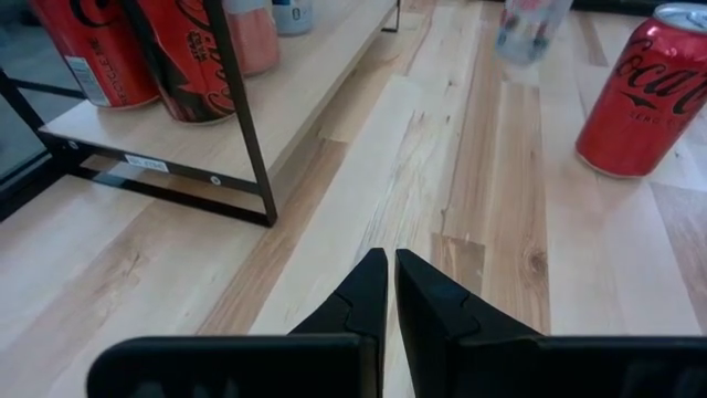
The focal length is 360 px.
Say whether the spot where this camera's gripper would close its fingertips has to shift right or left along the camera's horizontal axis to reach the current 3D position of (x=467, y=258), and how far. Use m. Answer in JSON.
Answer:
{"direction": "right", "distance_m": 0.068}

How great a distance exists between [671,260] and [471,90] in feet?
0.832

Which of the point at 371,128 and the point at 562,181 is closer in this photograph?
the point at 562,181

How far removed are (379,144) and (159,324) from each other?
229 mm

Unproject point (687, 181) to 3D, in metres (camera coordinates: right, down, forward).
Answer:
(0.287, -0.018, 0.307)

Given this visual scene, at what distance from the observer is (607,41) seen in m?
0.513

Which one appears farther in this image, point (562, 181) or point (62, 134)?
point (562, 181)

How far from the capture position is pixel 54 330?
0.701 feet

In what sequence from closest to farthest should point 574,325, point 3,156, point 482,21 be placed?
point 574,325 < point 3,156 < point 482,21

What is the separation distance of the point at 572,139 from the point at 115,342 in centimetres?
40.8

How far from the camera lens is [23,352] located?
20.5 centimetres

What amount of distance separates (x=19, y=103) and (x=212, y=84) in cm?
19.2

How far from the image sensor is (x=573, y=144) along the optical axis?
0.343 m

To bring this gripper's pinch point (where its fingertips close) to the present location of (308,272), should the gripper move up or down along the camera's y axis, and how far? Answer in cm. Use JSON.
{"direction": "down", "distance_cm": 2.8}

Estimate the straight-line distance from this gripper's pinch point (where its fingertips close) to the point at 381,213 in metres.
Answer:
0.171

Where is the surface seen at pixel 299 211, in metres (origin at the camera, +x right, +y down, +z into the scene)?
(-0.045, 0.007, 0.282)

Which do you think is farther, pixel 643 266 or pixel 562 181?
pixel 562 181

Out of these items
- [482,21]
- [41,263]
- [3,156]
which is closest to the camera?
[41,263]

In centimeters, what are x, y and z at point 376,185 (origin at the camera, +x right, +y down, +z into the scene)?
(1.6, -1.5, 30.2)

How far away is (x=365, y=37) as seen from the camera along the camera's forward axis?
40.7cm

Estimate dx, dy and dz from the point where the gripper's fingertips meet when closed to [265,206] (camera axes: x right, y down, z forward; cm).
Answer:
(-7.4, -1.7, 14.3)

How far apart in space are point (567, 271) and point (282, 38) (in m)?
0.362

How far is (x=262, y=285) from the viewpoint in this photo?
236mm

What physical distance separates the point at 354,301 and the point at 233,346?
38 millimetres

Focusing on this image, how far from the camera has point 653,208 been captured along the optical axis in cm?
28.5

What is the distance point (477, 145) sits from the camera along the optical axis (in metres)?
0.341

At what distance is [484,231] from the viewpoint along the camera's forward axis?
0.268 m
